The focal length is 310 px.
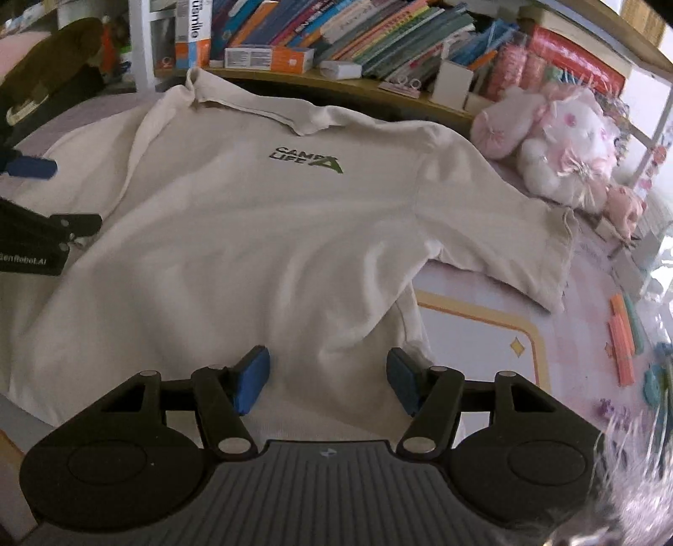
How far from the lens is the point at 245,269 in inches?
7.95

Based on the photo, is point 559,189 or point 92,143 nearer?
point 92,143

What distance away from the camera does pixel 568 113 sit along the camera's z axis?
0.27 meters

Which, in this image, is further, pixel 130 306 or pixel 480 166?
pixel 480 166

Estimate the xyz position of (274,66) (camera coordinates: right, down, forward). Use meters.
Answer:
(-0.088, -0.350, 0.421)

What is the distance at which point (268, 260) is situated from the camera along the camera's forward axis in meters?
0.21

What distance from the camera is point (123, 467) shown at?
43mm

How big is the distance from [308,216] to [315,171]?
73mm

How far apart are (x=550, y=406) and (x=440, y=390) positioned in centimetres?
3.2

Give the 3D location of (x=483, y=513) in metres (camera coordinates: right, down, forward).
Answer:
(0.025, 0.037, 0.036)

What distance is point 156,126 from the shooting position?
0.32m

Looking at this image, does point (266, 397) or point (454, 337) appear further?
point (454, 337)

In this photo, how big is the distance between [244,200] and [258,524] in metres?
0.24

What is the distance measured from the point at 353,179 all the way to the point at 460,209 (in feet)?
0.36

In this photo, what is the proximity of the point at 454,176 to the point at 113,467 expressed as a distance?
0.38 m

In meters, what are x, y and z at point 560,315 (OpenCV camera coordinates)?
(0.201, 0.030, 0.216)

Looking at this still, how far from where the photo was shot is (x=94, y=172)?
0.883 ft

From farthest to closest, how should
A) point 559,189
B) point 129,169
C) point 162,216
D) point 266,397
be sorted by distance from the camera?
point 559,189, point 129,169, point 162,216, point 266,397

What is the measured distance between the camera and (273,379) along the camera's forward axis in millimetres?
153

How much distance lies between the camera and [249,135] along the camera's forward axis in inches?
12.79

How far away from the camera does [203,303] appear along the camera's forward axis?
0.18 m

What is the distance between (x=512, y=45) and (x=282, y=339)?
1.742 ft

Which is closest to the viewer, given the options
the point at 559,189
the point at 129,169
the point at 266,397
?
the point at 266,397
